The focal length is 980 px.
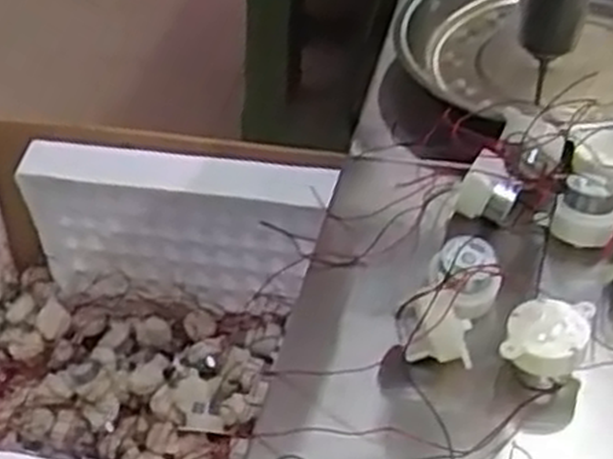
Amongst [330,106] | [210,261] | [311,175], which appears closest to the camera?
[311,175]

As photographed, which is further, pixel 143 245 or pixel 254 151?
pixel 143 245

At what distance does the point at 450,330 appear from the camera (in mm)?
401

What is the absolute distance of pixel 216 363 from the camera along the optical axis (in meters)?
0.854

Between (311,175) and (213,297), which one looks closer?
(311,175)

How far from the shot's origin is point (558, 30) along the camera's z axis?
484 millimetres

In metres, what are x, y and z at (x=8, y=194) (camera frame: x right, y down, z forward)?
(-0.268, -0.031, 0.890)

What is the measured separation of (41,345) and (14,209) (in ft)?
0.416

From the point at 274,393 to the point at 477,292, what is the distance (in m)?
0.098

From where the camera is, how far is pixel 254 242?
0.859 meters

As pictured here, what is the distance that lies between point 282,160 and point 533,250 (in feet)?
1.166

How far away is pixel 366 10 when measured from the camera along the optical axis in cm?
126.9

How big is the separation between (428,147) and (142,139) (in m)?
0.369

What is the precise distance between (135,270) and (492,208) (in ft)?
1.670

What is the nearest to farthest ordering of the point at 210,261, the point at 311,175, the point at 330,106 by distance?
1. the point at 311,175
2. the point at 210,261
3. the point at 330,106

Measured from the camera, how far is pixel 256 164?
798mm

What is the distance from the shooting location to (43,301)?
91.4 centimetres

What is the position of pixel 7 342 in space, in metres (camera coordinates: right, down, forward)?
(-0.272, 0.103, 0.890)

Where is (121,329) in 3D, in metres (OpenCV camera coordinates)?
(-0.170, 0.092, 0.901)

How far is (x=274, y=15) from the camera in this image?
1.412m

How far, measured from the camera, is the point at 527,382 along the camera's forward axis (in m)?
0.395

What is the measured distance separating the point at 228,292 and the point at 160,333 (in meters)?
0.074
